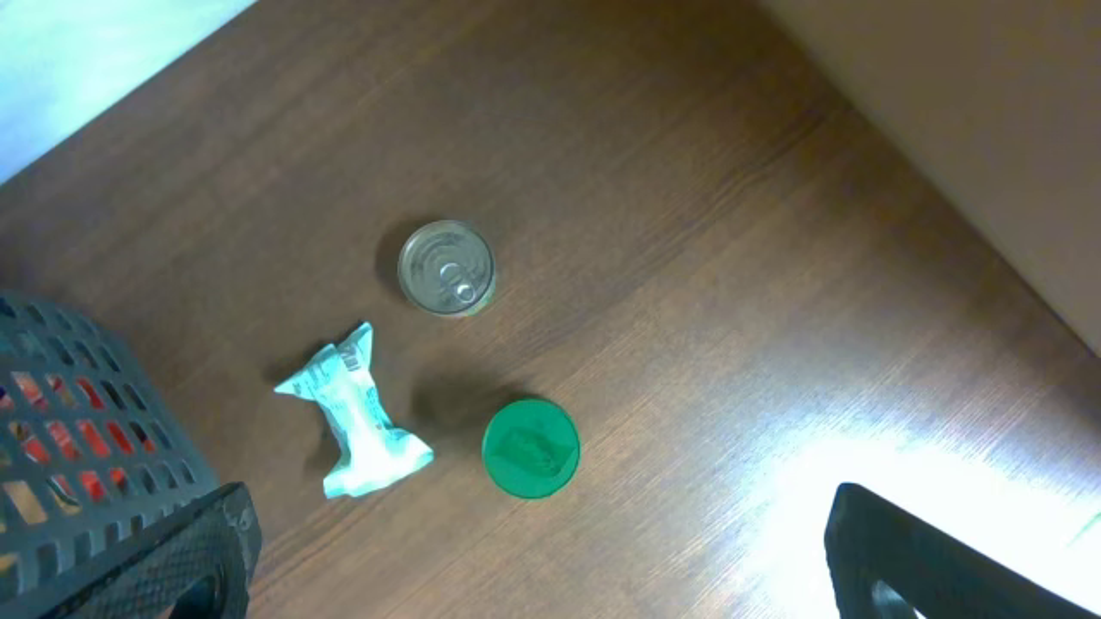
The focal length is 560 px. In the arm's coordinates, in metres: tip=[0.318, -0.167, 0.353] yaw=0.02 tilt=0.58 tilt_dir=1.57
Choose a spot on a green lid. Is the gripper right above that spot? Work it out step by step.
Green lid: pixel (534, 444)
Going straight down, the gripper lands at: (540, 425)
Offset right in the picture ≈ -0.004 m
Offset up in the picture ≈ -0.012 m
Picture right, in the arm's axes = (cos(yaw), sin(yaw)) = (cos(0.02), sin(0.02)) = (1.000, 0.020)
Picture up, in the arm's axes = (-sin(yaw), cos(yaw)) = (-0.020, 1.000)
Move = offset right × picture right + offset up × picture up = -0.004 × (1.000, 0.020) + (-0.012) × (-0.020, 1.000) = (-0.004, -0.012) m
Goal = tip + move = (0.318, -0.167) + (-0.004, -0.012) = (0.314, -0.179) m
Distance to move = √((-0.004)² + (-0.012)²) = 0.013 m
Lined up (within 0.02 m)? 0.013 < 0.02, so yes
